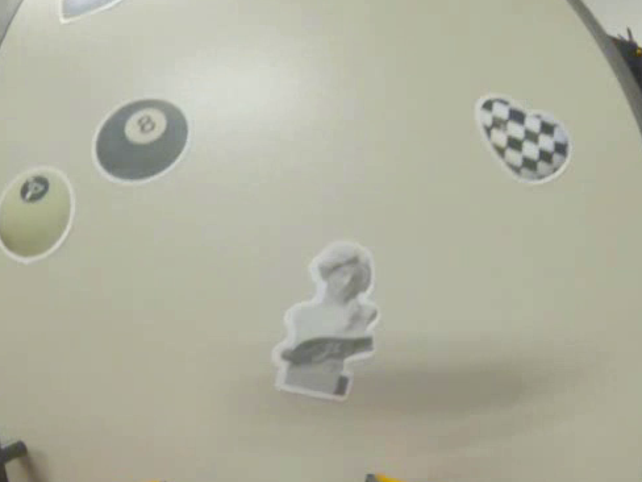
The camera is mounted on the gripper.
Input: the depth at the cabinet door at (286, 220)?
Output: The camera is 0.164 meters from the cabinet door at (286, 220).
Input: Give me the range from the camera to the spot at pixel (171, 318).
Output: I'd say 0.156 meters.
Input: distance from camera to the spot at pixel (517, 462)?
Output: 0.137 meters or so.
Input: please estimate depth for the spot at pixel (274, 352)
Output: Around 0.151 meters.
